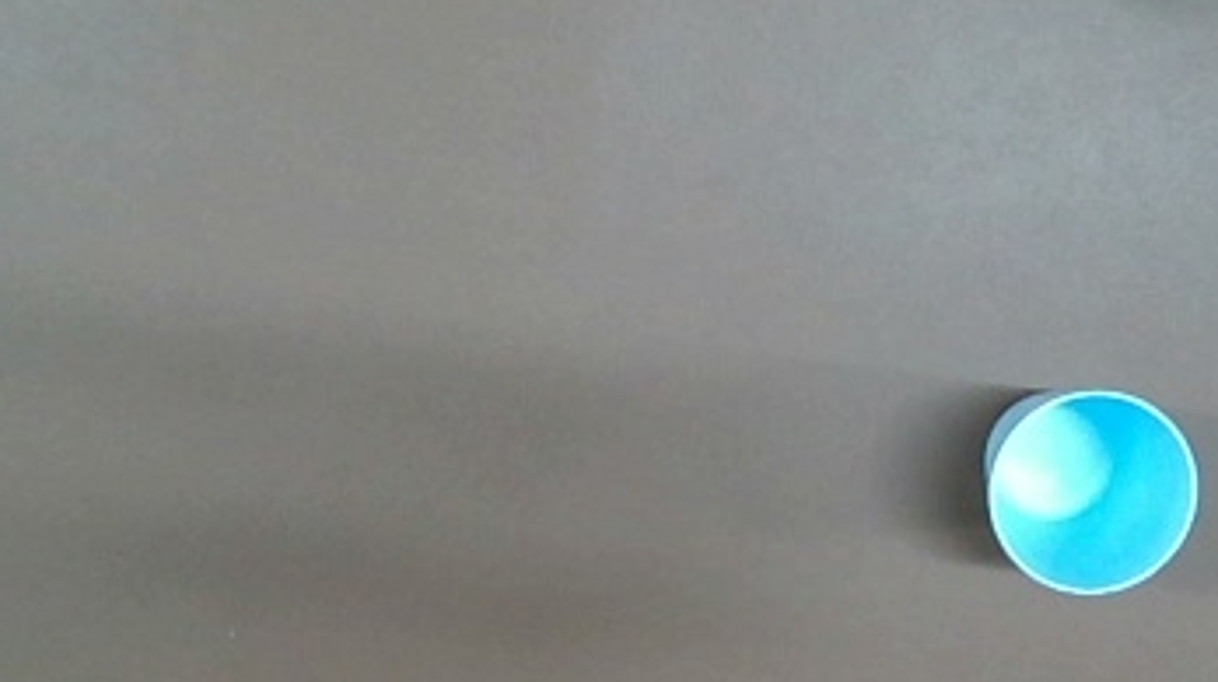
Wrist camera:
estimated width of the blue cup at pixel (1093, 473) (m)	0.087
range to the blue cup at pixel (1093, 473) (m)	0.564
